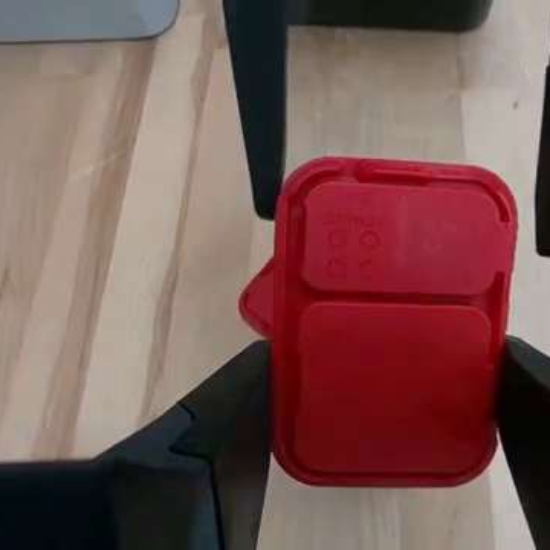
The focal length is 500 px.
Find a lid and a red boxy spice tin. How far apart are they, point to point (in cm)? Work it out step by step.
Lid: pixel (396, 390), depth ≈ 9.5 cm
Red boxy spice tin: pixel (390, 344), depth ≈ 9.4 cm
Offset in the image plane ≈ 0.9 cm
Depth offset = 9.5 - 9.4 = 0.1 cm
Straight-line distance = √(offset in the image plane² + depth offset²) = √(0.9² + 0.1²) = 0.9 cm
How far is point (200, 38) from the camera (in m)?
0.389
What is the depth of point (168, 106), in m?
0.366
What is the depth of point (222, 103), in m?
0.364
